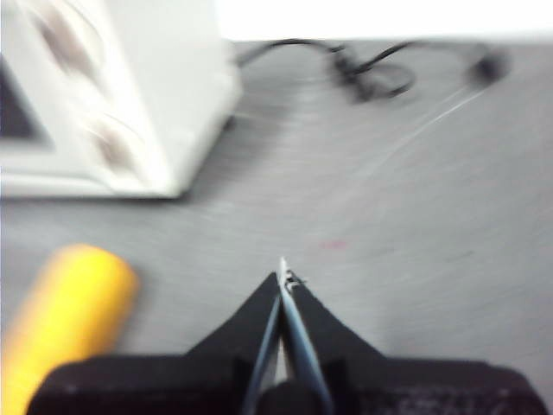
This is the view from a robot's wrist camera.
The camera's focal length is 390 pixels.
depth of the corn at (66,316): 0.238 m
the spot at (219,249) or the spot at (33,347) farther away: the spot at (219,249)
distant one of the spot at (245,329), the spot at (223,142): the spot at (223,142)
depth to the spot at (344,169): 0.374 m
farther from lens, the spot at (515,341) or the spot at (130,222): the spot at (130,222)
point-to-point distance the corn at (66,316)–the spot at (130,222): 0.124 m
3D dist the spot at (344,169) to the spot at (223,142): 0.150 m
